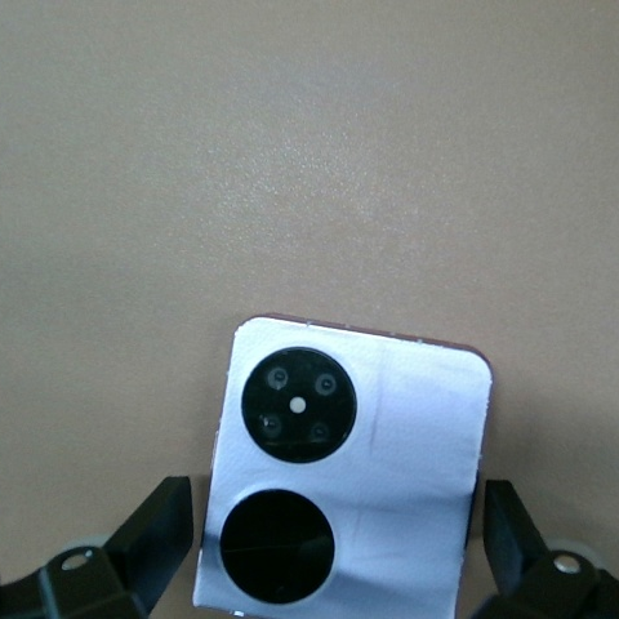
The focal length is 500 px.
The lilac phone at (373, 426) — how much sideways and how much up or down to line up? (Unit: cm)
Right: 1.0 cm, up: 3.0 cm

